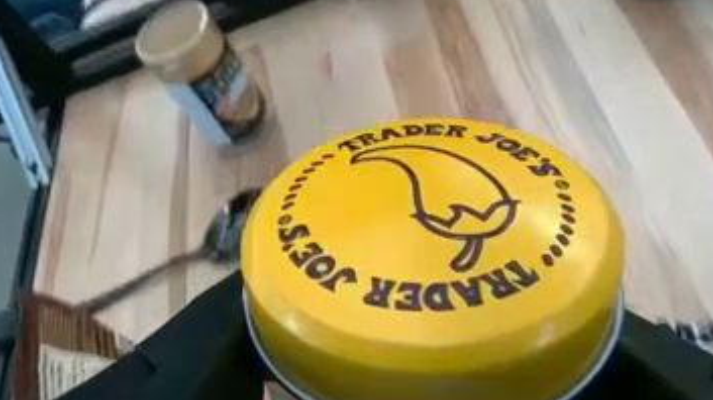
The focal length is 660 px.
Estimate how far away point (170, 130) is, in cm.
57.5
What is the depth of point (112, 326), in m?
0.476
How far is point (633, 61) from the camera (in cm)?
44.4
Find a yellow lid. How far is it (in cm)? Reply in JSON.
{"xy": [431, 249], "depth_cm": 7.5}
